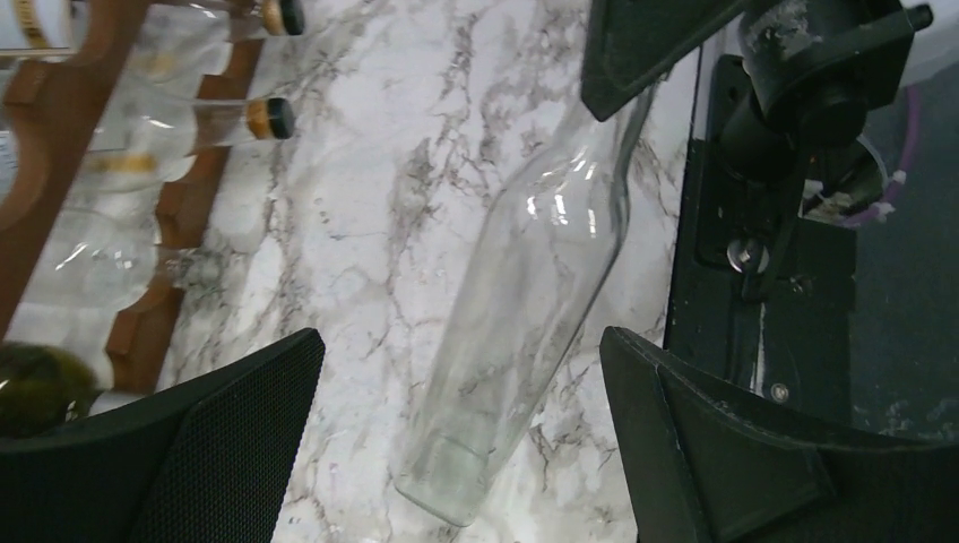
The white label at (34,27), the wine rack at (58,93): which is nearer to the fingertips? the wine rack
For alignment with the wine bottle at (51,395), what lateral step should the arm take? left: 0.236 meters
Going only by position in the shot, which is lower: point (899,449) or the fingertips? point (899,449)
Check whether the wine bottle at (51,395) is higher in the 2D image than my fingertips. no
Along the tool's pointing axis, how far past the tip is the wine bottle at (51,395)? 0.045 meters
